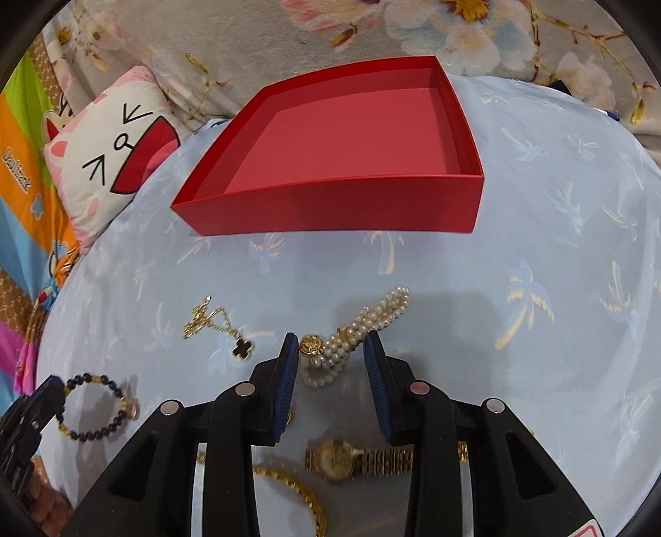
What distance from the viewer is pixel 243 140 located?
0.270m

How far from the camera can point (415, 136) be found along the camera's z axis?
0.206m

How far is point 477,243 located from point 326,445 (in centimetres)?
14.4

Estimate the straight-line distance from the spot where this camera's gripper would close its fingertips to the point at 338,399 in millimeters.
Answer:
27

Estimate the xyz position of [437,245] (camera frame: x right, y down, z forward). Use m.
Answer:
(0.066, -0.020, 0.151)

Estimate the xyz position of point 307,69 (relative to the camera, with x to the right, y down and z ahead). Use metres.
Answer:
(-0.043, -0.363, 0.336)

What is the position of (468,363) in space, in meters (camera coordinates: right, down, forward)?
(0.067, 0.042, 0.109)

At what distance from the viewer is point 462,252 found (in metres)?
0.143

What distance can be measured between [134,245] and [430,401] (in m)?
0.386

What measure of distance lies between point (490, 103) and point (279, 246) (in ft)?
0.914

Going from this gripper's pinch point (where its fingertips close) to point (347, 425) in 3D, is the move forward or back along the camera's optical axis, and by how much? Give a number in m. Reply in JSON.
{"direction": "back", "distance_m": 0.020}

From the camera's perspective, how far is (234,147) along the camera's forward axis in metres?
0.258

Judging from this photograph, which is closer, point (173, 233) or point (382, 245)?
point (382, 245)

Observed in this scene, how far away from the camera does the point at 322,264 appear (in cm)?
16.7

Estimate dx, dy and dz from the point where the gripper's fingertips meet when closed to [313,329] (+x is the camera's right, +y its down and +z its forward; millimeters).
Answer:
(-12, -7, 14)

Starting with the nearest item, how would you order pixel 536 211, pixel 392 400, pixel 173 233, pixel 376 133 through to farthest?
pixel 392 400, pixel 536 211, pixel 376 133, pixel 173 233

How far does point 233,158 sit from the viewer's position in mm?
260

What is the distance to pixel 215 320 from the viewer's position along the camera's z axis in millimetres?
166

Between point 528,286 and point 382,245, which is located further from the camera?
point 382,245

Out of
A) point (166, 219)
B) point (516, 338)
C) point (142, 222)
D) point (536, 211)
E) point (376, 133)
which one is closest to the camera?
point (516, 338)

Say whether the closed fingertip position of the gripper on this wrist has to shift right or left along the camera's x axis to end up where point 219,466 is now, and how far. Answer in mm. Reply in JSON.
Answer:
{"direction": "left", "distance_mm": 29}

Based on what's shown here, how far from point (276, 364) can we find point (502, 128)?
28.1cm

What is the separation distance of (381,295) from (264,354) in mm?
76

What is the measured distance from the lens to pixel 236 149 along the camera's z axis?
262 mm

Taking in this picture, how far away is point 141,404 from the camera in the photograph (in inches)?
5.51

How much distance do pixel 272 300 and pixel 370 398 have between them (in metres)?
0.087

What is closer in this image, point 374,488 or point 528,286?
point 374,488
